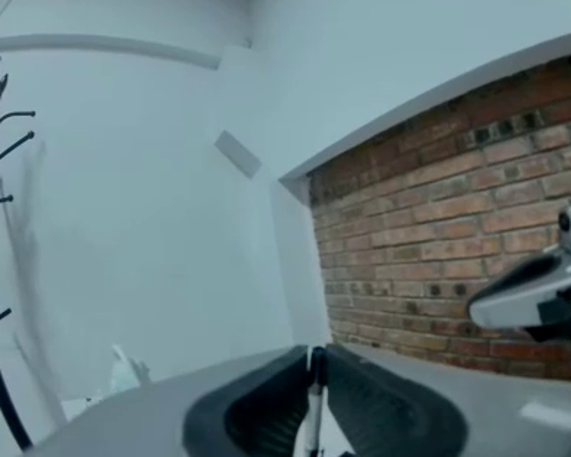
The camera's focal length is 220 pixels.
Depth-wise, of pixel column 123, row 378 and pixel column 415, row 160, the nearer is pixel column 123, row 378.
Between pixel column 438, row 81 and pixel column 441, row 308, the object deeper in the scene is pixel column 441, row 308.
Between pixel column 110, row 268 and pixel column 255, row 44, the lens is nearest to pixel column 110, row 268.
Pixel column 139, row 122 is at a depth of seven hundred fifty-nine millimetres.
